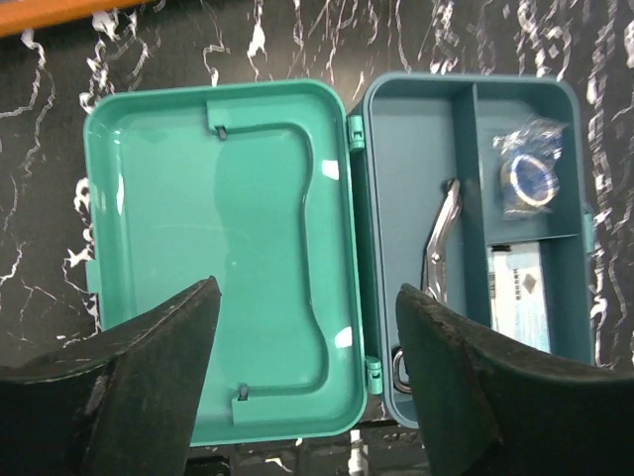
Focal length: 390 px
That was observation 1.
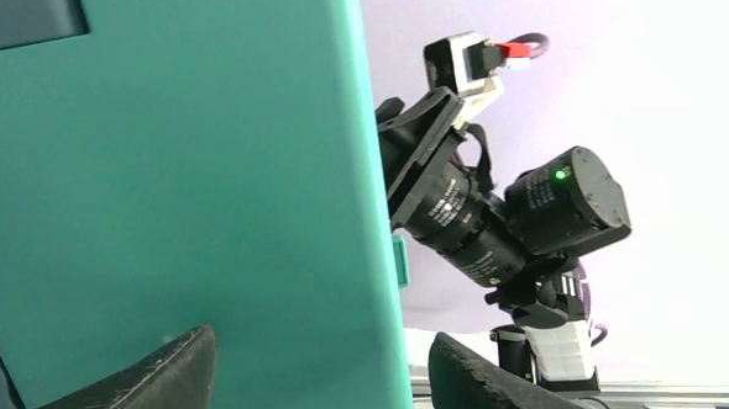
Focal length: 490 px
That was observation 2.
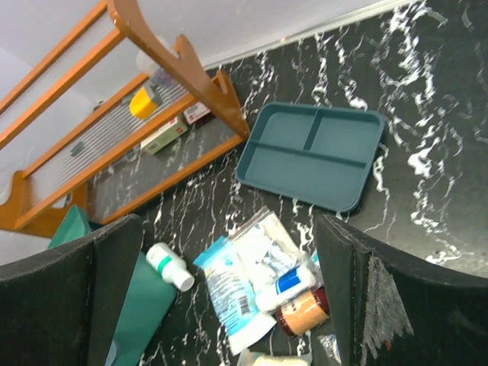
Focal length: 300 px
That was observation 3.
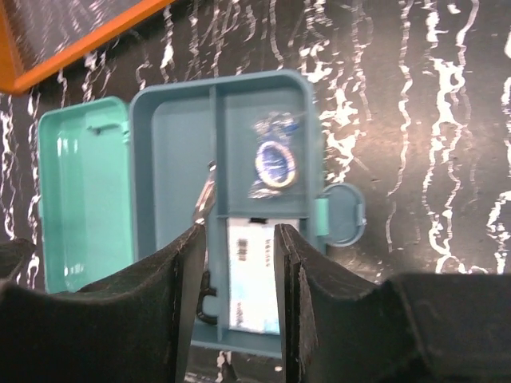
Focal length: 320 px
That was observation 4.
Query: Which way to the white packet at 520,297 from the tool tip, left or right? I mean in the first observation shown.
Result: right
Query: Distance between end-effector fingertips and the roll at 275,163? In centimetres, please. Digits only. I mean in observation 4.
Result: 10
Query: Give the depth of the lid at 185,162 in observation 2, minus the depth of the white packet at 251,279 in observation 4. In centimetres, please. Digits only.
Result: -13
